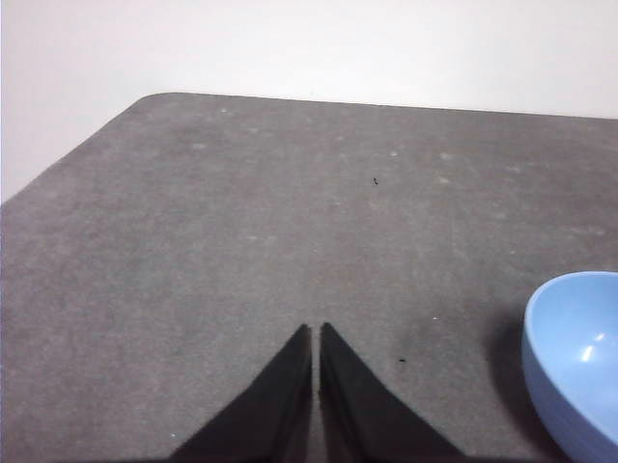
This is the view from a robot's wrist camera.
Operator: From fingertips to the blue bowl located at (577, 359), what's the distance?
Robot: That's about 217 mm.
